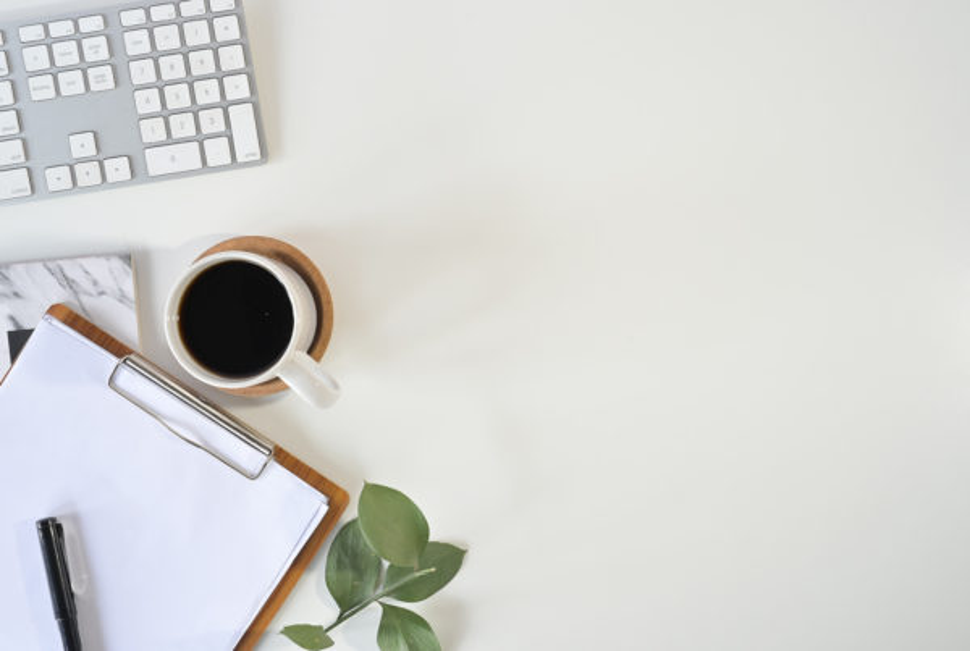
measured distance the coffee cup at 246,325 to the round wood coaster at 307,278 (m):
0.051
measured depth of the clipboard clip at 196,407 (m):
0.733
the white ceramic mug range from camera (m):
0.668
